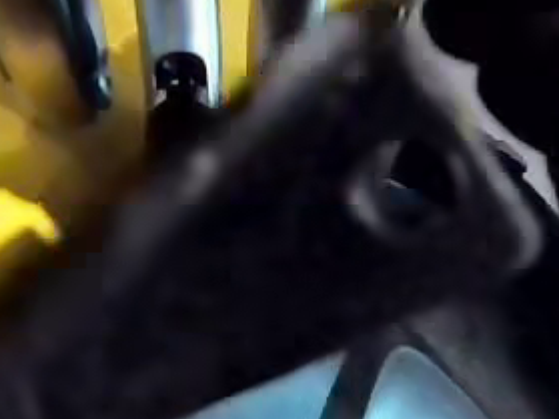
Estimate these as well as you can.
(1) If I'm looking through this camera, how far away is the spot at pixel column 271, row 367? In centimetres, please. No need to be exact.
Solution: 9
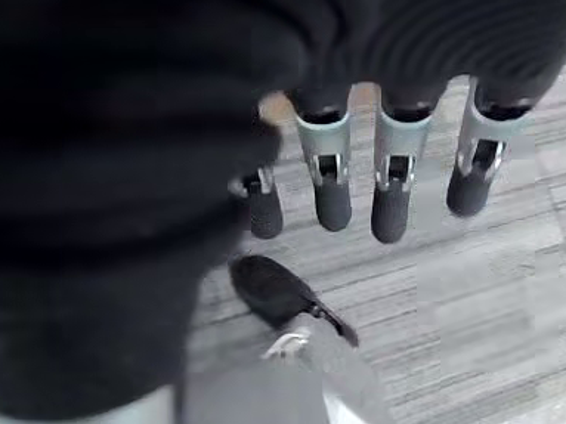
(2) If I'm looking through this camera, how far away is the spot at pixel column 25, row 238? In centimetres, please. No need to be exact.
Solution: 6
